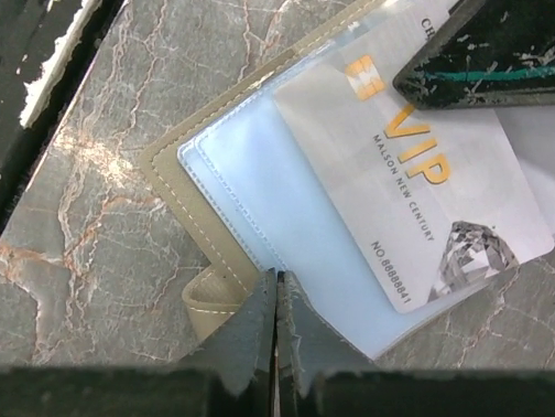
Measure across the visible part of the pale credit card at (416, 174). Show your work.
True span ≈ 8.5 cm
Opposite edges: (353, 41), (469, 284)
Apparent span = √((469 - 353)² + (284 - 41)²) = 269 px
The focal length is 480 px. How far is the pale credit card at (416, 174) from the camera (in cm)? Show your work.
Distance from the camera = focal length × true span / apparent span = 480 × 8.5 / 269 = 15.2 cm
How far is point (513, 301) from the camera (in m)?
0.176
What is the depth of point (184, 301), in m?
0.156
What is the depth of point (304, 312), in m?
0.104
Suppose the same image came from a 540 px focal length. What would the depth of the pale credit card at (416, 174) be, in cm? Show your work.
Distance from the camera = focal length × true span / apparent span = 540 × 8.5 / 269 = 17.1 cm
